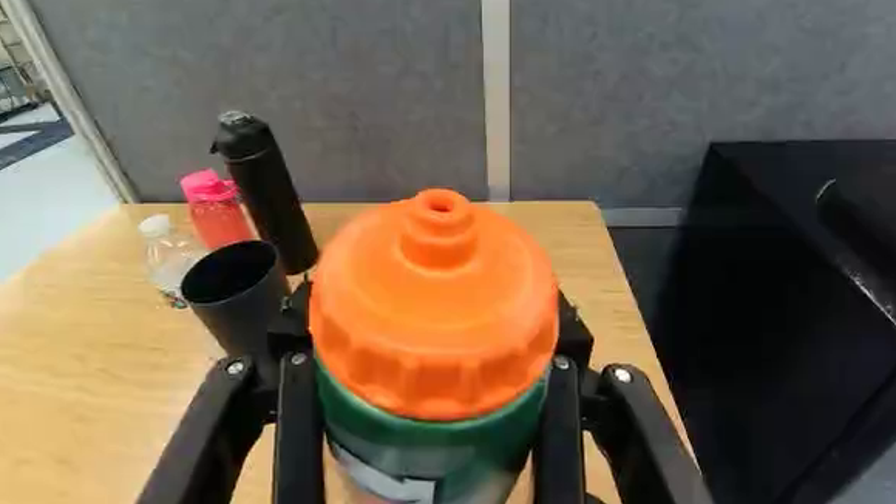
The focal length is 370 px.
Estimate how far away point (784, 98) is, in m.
0.554
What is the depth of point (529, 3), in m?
0.543
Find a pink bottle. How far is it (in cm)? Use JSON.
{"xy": [215, 209], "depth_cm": 53.1}
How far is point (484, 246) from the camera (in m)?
0.098
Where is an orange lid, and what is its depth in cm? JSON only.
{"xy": [434, 300], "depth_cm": 8.7}
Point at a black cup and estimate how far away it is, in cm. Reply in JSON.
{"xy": [235, 279], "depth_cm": 40.0}
